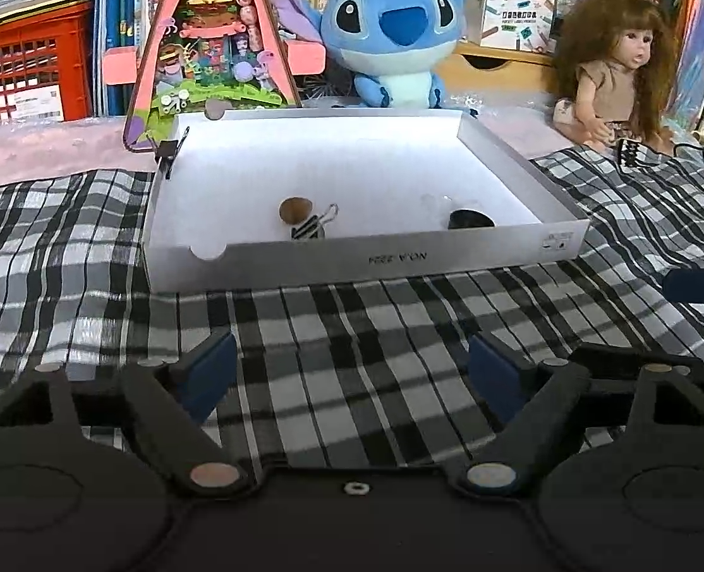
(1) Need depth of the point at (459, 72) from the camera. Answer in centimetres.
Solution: Estimated at 56 cm.
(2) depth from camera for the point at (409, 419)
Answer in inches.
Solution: Looks like 9 in.
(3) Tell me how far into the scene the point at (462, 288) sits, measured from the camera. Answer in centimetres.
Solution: Its depth is about 29 cm.
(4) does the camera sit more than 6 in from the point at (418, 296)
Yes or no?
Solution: yes
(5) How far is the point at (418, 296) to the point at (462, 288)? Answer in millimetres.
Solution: Roughly 32 mm.
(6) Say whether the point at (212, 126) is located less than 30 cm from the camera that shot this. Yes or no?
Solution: no
